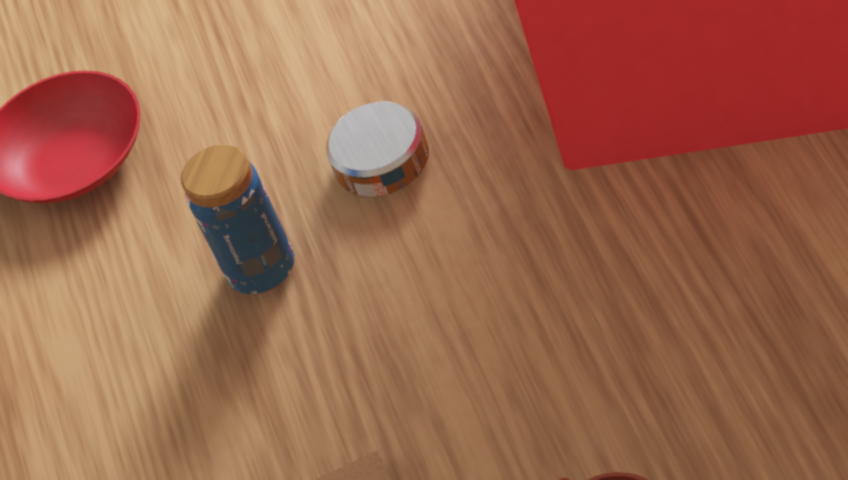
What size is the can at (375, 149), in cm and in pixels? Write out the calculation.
Actual span ~ 8.2 cm
Endpoints: (332, 167), (422, 131)
Span in pixels = sqrt((422 - 332)**2 + (167 - 131)**2) = 97 px
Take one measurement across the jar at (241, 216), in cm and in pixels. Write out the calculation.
Actual span ~ 6.0 cm
Endpoints: (204, 235), (270, 202)
Span in pixels = sqrt((270 - 204)**2 + (235 - 202)**2) = 74 px
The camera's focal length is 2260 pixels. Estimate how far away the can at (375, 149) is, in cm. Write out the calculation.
Depth = focal length * actual span / span in pixels = 2260 * 8.2 / 97 = 191.1 cm
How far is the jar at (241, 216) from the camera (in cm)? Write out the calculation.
Depth = focal length * actual span / span in pixels = 2260 * 6.0 / 74 = 183.2 cm
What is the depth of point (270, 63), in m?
2.071
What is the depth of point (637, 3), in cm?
174.9
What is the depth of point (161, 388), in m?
1.860
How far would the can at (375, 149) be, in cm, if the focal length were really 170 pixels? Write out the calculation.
Depth = focal length * actual span / span in pixels = 170 * 8.2 / 97 = 14.4 cm
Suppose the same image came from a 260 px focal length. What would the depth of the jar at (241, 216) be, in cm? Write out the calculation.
Depth = focal length * actual span / span in pixels = 260 * 6.0 / 74 = 21.1 cm
